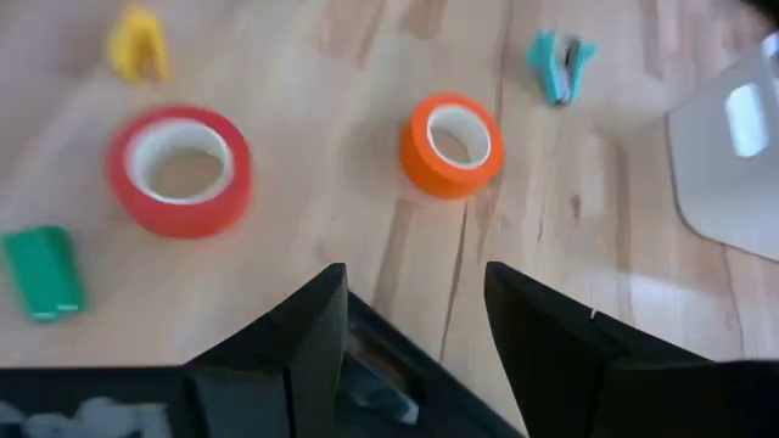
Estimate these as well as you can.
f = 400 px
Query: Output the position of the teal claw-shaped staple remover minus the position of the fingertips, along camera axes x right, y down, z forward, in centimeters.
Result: (12.0, -14.3, 19.5)
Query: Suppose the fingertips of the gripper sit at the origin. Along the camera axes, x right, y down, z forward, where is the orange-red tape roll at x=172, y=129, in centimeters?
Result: (-11.5, -6.2, 8.2)
